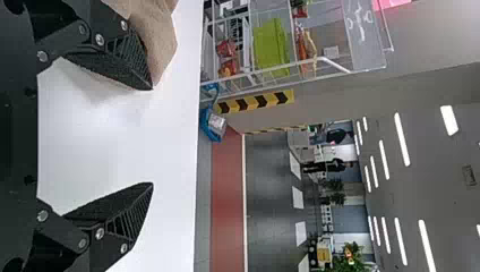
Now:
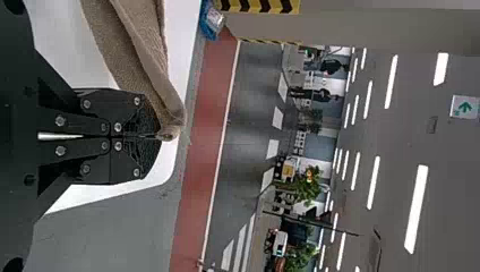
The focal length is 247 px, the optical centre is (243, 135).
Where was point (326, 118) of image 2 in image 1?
[347, 185]
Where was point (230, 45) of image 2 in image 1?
[235, 141]
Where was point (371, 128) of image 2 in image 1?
[400, 189]
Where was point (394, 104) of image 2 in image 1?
[414, 160]
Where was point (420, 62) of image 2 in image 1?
[424, 115]
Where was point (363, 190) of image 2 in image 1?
[420, 263]
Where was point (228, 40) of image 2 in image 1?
[232, 137]
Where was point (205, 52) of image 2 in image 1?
[212, 154]
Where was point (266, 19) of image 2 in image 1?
[265, 112]
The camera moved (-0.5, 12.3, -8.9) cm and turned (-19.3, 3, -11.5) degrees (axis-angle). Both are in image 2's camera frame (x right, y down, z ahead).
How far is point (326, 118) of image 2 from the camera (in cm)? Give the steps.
Match in image 1: (347, 185)
Lens distortion: small
With the camera's turn undone = (347, 185) rotated by (19.3, -3, 11.5) degrees = (327, 119)
Shift in x = 327 - 326 = 1 px, too small to triangulate
Depth by eye ≈ 1318.1 cm
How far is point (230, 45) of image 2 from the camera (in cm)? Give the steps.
Match in image 1: (235, 141)
Lens distortion: small
With the camera's turn undone = (235, 141) rotated by (19.3, -3, 11.5) degrees = (229, 52)
Shift in y = 52 - 45 = 7 px, too small to triangulate
Depth by eye ≈ 293.2 cm
